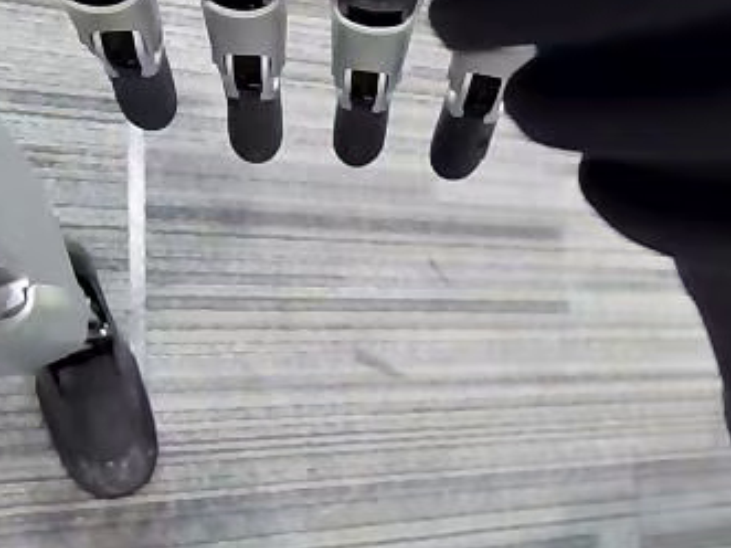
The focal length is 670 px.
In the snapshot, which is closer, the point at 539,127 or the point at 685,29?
the point at 685,29

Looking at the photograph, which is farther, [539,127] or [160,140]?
[160,140]

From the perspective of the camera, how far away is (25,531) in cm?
47.1

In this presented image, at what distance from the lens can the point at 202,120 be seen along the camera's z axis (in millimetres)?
522

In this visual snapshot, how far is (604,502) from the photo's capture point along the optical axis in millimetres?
584

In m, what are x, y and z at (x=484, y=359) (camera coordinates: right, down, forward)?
(0.102, 0.073, 0.569)

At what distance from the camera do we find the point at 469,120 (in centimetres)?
16.2

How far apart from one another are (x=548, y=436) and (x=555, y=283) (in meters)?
0.133

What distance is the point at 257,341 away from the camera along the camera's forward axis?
521 millimetres

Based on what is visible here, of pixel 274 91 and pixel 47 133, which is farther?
pixel 47 133

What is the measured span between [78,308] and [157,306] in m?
0.191

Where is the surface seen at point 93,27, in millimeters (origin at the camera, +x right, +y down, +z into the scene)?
(-51, -47, 128)

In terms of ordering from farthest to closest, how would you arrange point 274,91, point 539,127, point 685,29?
1. point 274,91
2. point 539,127
3. point 685,29

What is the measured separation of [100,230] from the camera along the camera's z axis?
1.633 ft

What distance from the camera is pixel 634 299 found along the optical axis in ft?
2.005

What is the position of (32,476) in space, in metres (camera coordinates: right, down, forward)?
(-0.228, 0.138, 0.475)

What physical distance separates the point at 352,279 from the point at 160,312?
0.149 m

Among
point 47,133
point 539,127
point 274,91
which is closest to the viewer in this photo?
point 539,127

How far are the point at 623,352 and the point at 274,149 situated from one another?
1.630 ft

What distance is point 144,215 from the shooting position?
50.6cm

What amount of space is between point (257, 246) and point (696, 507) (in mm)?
461

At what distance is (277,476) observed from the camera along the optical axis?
0.517 meters

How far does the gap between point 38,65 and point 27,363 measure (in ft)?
0.811
